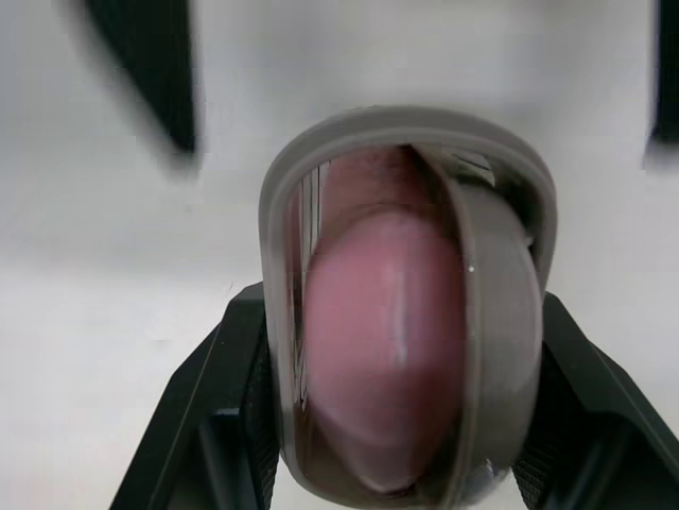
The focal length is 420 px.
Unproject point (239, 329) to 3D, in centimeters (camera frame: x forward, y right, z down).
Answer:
(6.6, -1.6, 1.2)

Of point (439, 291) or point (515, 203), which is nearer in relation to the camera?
point (439, 291)

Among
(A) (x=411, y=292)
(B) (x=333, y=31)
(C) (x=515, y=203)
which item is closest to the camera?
(A) (x=411, y=292)

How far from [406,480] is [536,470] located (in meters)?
0.020

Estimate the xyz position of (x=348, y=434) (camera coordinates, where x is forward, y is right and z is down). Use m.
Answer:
(0.061, 0.001, 0.026)

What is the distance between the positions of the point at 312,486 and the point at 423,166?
0.056 meters

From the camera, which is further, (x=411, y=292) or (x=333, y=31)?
(x=333, y=31)

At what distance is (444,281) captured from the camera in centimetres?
5.6

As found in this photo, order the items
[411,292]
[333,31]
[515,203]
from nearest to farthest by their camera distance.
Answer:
1. [411,292]
2. [515,203]
3. [333,31]

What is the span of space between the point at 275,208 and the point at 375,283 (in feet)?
0.058

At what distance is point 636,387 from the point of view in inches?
2.37

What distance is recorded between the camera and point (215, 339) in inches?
2.54

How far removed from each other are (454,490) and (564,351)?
27mm

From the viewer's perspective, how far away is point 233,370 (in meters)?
0.060

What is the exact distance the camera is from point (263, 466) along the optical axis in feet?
0.203

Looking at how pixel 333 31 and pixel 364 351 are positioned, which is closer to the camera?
pixel 364 351

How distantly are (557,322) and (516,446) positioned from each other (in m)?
0.022

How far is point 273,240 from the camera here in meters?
0.061

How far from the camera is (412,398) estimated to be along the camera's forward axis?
0.189 ft

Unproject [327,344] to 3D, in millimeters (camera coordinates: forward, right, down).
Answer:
(60, -2, 13)

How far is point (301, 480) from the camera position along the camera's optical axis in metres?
0.069

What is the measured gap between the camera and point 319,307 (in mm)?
60
